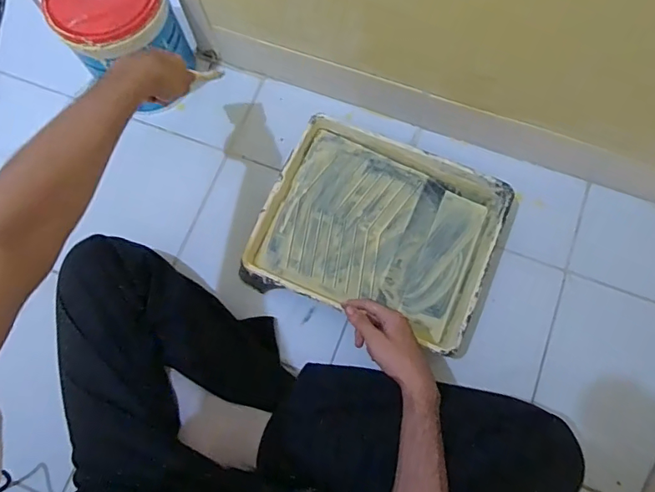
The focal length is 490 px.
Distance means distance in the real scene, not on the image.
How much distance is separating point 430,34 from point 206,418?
0.59 meters

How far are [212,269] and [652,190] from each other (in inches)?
28.33

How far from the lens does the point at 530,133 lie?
0.79 m

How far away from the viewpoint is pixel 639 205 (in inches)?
32.20

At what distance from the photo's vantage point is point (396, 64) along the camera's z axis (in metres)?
0.71

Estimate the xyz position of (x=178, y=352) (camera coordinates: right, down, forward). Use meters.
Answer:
(-0.213, 0.152, 0.699)

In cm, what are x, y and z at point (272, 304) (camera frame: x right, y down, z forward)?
(-8.6, 9.2, 76.7)

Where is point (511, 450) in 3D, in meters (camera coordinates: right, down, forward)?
(0.228, 0.253, 0.606)

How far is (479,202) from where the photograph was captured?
0.80 m

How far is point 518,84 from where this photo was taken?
2.171ft

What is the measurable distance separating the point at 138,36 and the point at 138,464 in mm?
597

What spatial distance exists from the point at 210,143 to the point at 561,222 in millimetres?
605

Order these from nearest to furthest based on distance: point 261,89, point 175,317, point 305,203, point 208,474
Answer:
1. point 208,474
2. point 175,317
3. point 305,203
4. point 261,89

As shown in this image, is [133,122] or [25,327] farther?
[133,122]

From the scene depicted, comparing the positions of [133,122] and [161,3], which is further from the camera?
[133,122]

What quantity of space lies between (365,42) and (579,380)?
585mm

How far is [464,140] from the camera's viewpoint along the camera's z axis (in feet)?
2.74

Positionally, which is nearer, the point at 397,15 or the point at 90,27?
the point at 397,15

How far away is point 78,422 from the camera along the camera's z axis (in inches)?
25.16

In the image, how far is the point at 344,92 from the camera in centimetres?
85.7

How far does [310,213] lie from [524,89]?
353 mm

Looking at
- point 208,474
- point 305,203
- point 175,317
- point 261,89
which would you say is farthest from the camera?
point 261,89

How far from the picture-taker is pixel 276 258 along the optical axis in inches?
29.72
